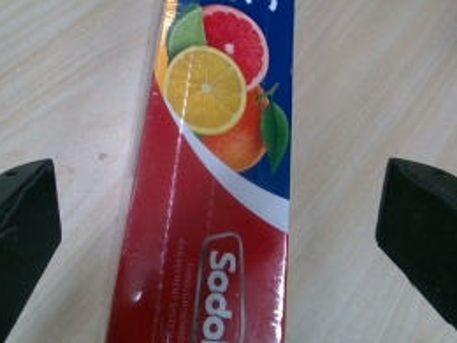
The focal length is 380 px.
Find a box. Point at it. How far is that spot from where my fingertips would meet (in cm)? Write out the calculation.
Where the fingertips would meet: pixel (215, 175), depth: about 11.2 cm
Box: pixel (197, 308), depth: about 10.2 cm
Forward = object depth - fingertip depth = 10.2 - 11.2 = -1.0 cm
Right of the fingertips: about -0.6 cm
Down from the fingertips: about 3.5 cm
Total distance = sqrt(forward^2 + right^2 + down^2) = sqrt((-1.0)^2 + (-0.6)^2 + 3.5^2) = 3.7 cm
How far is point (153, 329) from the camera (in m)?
0.099
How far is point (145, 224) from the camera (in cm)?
10.7
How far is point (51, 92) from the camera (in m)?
0.168
